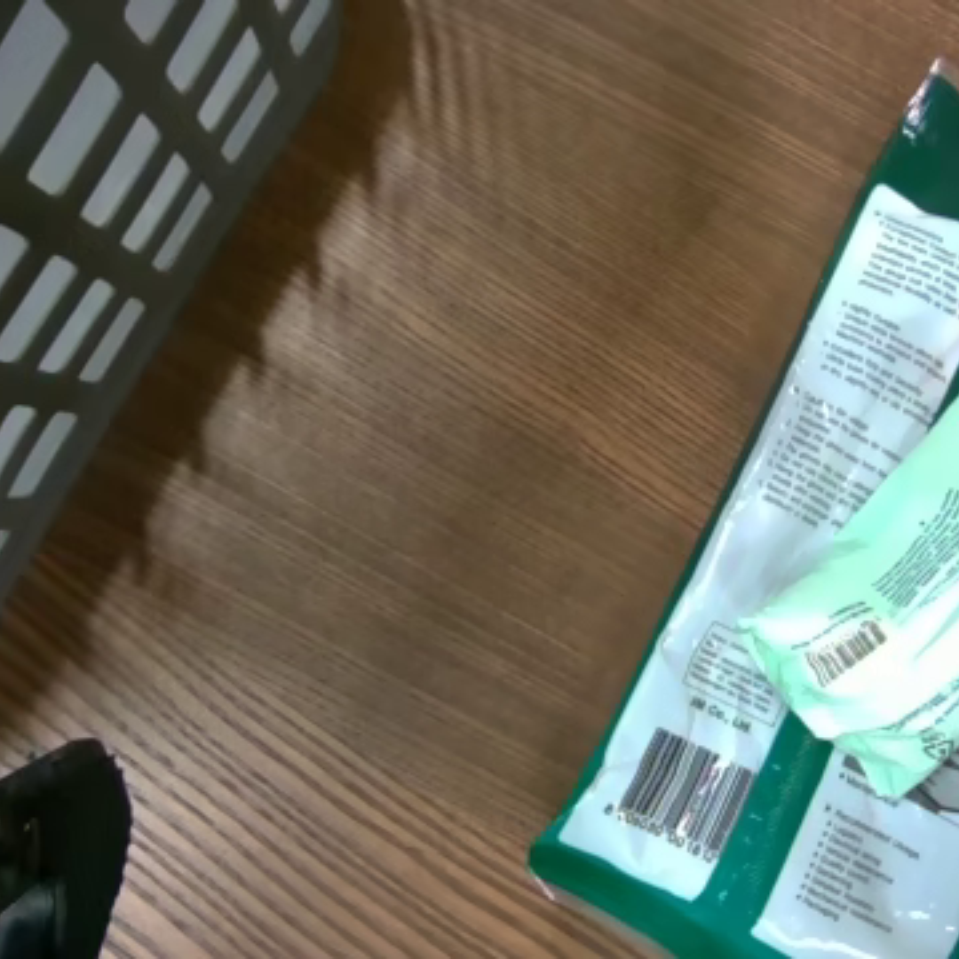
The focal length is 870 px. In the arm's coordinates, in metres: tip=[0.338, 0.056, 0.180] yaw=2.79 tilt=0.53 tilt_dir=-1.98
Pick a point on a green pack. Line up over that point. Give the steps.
Green pack: at (723, 840)
Where the gripper would land: (558, 627)
Offset right in the image ~ 0.053 m
Offset up in the image ~ -0.065 m
Image right, in the arm's axes = (cos(yaw), sin(yaw)) = (cos(2.79), sin(2.79)) = (-0.939, 0.344)
Image up, in the arm's axes = (-sin(yaw), cos(yaw)) = (-0.344, -0.939)
Move = offset right * image right + offset up * image up = 0.053 * (-0.939, 0.344) + (-0.065) * (-0.344, -0.939) = (-0.027, 0.079) m
Goal = tip + move = (0.338, 0.056) + (-0.027, 0.079) = (0.311, 0.135) m
Distance to move = sqrt((-0.027)**2 + 0.079**2) = 0.083 m
Lined up before moving (within 0.02 m)? 0.083 >= 0.02, so no
